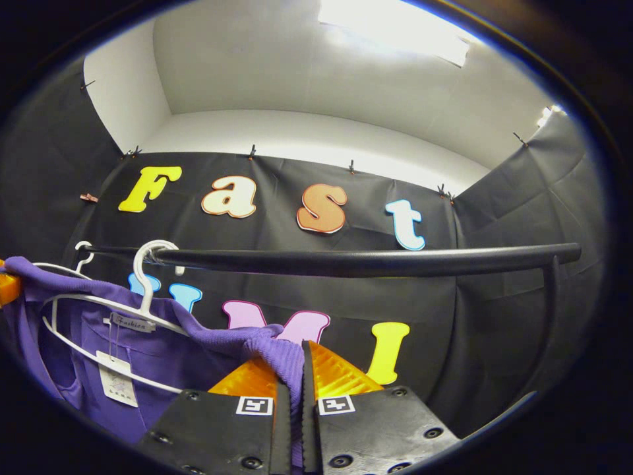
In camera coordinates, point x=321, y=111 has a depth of 1.736 m.
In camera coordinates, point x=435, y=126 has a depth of 1.652 m.
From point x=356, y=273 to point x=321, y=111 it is 2.149 m.
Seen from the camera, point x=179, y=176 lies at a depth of 0.740 m.
